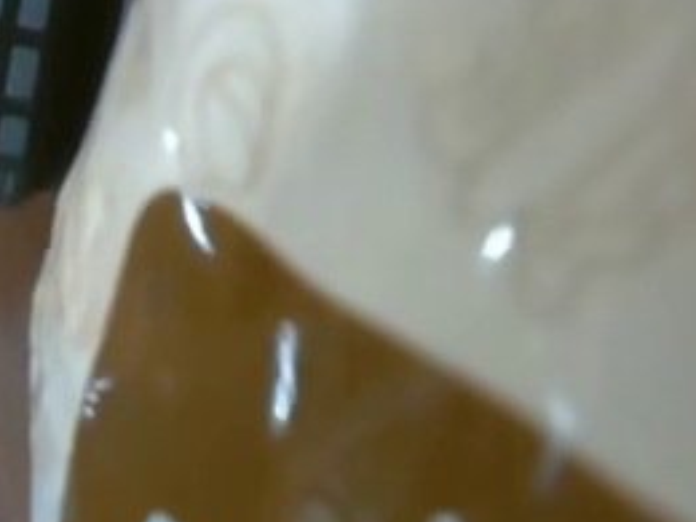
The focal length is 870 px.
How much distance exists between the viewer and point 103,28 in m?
0.472

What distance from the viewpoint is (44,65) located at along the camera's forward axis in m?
0.459

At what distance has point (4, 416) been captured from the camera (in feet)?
2.040

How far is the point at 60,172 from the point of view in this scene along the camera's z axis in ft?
1.627

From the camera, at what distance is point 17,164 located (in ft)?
1.552
